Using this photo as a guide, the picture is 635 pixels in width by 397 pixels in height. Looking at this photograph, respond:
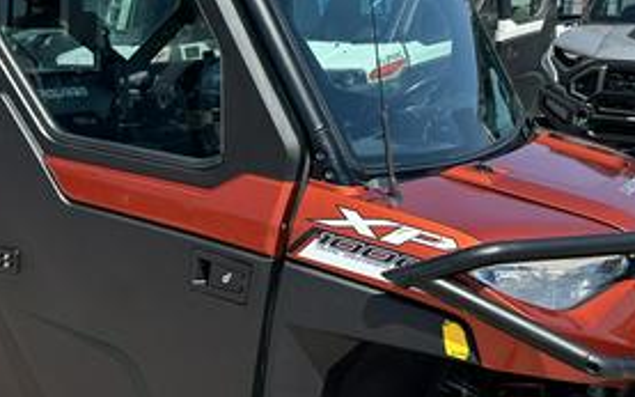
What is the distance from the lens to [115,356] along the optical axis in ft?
9.49

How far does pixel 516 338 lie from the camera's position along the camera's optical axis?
95.6 inches

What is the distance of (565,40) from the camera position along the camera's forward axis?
7.36 metres

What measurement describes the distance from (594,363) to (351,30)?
108 centimetres

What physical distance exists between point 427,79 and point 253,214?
0.78m

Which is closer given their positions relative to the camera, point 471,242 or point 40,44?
point 471,242

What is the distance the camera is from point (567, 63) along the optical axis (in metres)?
7.10

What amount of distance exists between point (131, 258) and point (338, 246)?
0.61 m

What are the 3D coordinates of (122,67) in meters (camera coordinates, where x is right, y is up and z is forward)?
(-0.55, 0.37, 2.91)

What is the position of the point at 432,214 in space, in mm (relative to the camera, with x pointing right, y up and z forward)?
(278, -40, 2565)

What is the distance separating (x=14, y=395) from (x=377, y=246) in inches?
55.0

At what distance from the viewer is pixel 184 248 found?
8.88 feet

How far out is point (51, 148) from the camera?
2.91m

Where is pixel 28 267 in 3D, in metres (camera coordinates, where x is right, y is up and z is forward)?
(-0.86, -0.20, 3.00)

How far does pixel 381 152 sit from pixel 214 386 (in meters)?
0.77

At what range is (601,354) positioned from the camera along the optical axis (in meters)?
2.47

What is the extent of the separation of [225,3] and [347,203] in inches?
23.4

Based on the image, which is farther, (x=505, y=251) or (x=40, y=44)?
(x=40, y=44)

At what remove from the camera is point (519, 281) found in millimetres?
2519

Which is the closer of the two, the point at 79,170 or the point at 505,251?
the point at 505,251

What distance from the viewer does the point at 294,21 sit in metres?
2.69
